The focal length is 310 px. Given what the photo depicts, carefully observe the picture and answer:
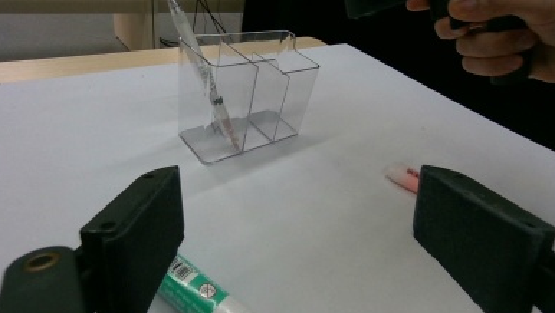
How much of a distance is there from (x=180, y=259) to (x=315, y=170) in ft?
0.567

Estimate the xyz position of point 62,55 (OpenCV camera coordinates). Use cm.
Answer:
(-120.4, -56.8, 173.1)

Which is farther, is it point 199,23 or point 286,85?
point 199,23

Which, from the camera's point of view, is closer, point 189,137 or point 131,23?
point 189,137

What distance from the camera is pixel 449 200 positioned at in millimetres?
81

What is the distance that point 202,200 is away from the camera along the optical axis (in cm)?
26.1

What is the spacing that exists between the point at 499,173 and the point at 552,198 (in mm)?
62

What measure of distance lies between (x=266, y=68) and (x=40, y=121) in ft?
0.727

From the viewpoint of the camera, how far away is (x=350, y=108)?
450 millimetres

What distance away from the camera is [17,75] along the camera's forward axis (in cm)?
38.2

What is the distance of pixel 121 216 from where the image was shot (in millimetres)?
69

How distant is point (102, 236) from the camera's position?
63mm

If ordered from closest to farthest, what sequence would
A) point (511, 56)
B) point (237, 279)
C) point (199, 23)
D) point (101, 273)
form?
point (101, 273), point (237, 279), point (511, 56), point (199, 23)

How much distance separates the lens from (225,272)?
8.45 inches

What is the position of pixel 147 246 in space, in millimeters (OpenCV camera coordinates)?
(-31, 22, 75)

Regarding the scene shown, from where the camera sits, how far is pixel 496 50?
23.4 cm

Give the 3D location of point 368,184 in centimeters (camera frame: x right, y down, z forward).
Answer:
(9.4, 2.9, 32.4)

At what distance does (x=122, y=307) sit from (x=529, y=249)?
86 mm

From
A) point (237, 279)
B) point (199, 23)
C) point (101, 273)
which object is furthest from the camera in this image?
point (199, 23)

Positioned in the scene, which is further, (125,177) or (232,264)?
(125,177)

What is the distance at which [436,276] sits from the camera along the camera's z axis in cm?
25.0

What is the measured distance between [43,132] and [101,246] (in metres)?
0.286

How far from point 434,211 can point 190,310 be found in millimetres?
146
